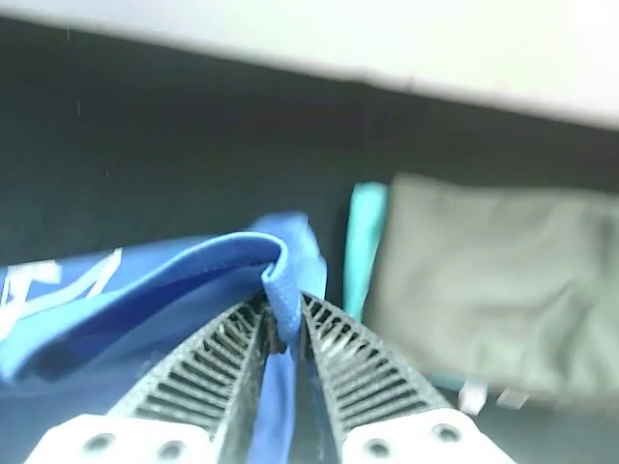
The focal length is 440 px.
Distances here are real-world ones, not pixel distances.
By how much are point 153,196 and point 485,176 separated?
29.4 centimetres

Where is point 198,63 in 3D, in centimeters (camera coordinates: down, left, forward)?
(-15.6, 10.3, 42.2)

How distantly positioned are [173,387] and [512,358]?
22.5 cm

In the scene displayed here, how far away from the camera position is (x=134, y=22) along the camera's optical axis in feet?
1.401

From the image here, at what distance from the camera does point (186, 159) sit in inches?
14.48

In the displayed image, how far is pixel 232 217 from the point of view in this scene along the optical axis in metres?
0.348

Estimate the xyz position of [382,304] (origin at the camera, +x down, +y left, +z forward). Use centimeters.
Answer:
(4.8, -4.7, 27.4)

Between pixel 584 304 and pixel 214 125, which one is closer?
pixel 584 304

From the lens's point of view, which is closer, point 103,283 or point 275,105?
point 103,283

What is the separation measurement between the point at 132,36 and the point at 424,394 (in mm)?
443

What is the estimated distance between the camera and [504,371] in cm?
25.0

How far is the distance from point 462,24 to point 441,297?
0.269 m

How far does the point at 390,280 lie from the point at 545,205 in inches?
5.03

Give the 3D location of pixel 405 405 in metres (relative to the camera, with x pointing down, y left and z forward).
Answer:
(0.035, -0.019, 0.086)

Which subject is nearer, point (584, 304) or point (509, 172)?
point (584, 304)

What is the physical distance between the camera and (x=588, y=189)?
16.62 inches

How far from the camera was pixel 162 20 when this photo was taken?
424mm

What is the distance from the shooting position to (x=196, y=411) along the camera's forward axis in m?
0.084

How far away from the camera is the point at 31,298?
29.0 centimetres

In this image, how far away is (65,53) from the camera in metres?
0.401

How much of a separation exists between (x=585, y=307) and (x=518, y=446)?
0.106 meters
